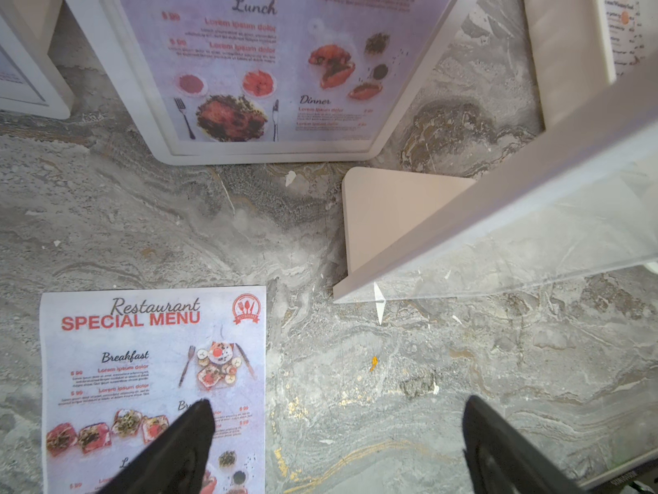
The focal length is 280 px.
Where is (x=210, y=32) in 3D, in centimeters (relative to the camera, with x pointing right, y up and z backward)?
(-4.9, 8.2, -11.7)

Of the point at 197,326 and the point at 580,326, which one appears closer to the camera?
the point at 197,326

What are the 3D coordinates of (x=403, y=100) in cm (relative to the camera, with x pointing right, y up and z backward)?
(4.9, 8.8, -17.9)

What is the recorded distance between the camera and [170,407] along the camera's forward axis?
0.20 metres

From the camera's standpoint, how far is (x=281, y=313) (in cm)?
21.9

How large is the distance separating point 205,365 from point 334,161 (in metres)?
0.18

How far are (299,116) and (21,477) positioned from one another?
0.899ft

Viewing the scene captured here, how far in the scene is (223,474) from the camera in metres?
0.20

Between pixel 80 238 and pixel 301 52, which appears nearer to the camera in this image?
pixel 301 52

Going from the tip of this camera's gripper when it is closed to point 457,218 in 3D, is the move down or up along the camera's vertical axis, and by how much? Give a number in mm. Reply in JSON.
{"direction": "up", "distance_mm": 61}

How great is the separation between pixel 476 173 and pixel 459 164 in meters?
0.02

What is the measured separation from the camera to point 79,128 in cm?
18.7

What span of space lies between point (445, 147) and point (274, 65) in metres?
0.18

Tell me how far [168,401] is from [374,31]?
0.25 m

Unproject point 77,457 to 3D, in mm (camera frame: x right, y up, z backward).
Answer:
(-164, -129, -182)

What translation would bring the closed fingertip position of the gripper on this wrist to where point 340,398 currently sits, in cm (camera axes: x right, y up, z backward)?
(0.7, -6.7, -13.6)

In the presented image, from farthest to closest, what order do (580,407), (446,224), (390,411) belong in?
(580,407), (390,411), (446,224)

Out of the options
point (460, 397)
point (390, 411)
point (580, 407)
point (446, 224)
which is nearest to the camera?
point (446, 224)

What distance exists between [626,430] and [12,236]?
629 mm

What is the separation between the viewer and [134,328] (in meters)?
0.19

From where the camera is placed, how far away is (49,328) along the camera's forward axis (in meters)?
0.18

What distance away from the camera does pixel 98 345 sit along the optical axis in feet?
0.61

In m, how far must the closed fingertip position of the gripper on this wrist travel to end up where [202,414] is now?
0.04

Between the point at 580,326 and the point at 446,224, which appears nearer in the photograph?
the point at 446,224

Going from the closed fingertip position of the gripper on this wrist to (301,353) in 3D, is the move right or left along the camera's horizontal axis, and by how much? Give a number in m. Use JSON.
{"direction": "left", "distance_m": 0.025}

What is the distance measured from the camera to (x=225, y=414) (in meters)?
0.21

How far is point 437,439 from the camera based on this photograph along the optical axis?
0.837 ft
